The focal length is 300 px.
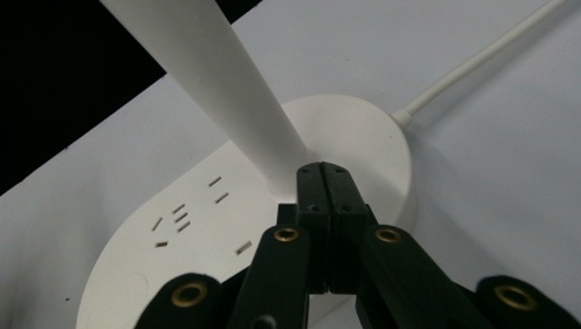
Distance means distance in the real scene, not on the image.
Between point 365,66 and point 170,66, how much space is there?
159 millimetres

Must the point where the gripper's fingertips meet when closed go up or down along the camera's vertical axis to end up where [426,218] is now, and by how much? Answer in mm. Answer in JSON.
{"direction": "down", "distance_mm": 18}

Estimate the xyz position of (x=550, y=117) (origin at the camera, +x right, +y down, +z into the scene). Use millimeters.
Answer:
(120, -22, 137)

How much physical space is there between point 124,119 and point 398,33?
0.270m

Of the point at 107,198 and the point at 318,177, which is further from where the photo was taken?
the point at 107,198

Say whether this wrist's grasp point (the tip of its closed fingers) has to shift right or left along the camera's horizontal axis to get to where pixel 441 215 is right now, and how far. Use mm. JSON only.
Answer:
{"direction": "right", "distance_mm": 59}

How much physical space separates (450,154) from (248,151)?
0.332 ft

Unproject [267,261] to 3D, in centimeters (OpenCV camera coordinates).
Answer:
(-0.4, 2.0, 6.0)

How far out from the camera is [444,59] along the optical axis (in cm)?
18.1

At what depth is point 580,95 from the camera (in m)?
0.137

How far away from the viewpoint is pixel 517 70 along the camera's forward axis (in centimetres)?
15.7

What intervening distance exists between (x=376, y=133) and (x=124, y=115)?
27.9cm

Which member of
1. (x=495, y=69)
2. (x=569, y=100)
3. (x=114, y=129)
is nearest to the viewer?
(x=569, y=100)

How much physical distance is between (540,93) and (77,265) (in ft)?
1.005

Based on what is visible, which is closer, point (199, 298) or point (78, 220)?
point (199, 298)

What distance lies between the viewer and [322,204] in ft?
0.253

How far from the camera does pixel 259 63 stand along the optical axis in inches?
10.37

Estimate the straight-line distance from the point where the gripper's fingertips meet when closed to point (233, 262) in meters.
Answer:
0.051

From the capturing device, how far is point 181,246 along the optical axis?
0.474 ft

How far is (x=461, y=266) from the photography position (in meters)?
0.120

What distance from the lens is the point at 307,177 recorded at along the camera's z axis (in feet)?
0.302

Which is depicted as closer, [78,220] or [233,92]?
[233,92]

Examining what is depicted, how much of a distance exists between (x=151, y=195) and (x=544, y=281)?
0.230 m

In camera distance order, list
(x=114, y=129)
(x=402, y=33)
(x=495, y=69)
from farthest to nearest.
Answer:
(x=114, y=129) > (x=402, y=33) > (x=495, y=69)

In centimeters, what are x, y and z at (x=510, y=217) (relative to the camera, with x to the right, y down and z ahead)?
(9.1, 2.2, 12.2)

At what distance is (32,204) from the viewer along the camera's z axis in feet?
0.948

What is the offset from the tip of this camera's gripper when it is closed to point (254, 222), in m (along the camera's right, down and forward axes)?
(-0.025, 0.020, 0.022)
